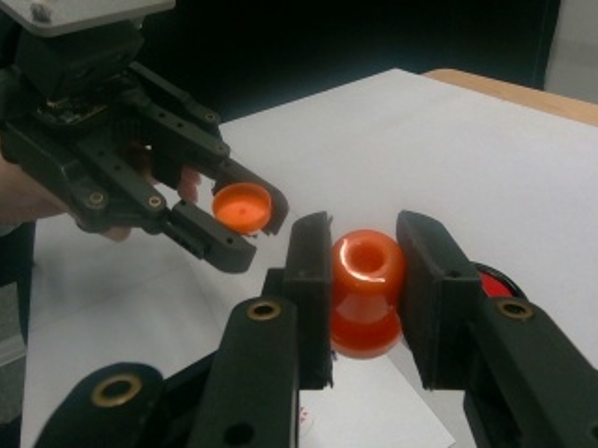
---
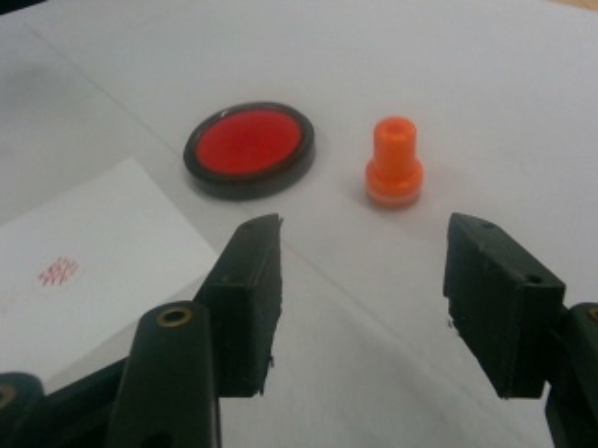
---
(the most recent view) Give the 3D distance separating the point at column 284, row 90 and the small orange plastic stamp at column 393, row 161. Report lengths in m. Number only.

0.127

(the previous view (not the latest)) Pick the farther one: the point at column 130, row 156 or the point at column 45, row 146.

point at column 130, row 156

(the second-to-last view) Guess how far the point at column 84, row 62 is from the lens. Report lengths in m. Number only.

0.162

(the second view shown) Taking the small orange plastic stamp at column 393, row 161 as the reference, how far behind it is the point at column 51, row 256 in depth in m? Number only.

0.029

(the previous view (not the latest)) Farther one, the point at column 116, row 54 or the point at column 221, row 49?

point at column 221, row 49

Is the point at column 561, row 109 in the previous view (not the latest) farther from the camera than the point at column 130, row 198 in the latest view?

yes

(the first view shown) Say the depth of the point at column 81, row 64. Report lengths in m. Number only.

0.162

